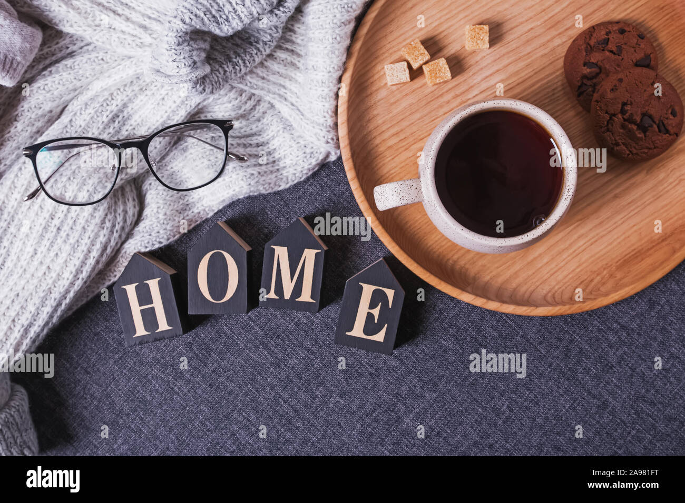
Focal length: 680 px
Please work out how wide the letter o block at column 218, row 273 is. (Unit: cm) Roughly is fine.
Probably around 4 cm.
What's the distance to the eyeglasses from the camera position in cm? Roughly is fine.
That's 49 cm.
Jaw opening for the wooden letter block at column 293, row 269 in cm? Roughly is fine.
Just about 4 cm.
Okay, and how long is the wooden letter block at column 293, row 269 in cm? Roughly is fine.
Approximately 7 cm.
Width of the white ceramic mug at column 439, row 210 please. (Unit: cm) Roughly is fine.
Something like 8 cm.
What's the spatial distance between the letter o block at column 218, row 273 and the wooden letter block at column 293, row 269 in cm? Roughly is fine.
approx 5 cm
Which of these is bigger in the real scene: the eyeglasses or the letter o block at column 218, row 273?
It'd be the eyeglasses.
how long is the thing, the chocolate chip cookie at column 605, row 57
(Unit: cm) Roughly is fine.
I make the chocolate chip cookie at column 605, row 57 about 5 cm.
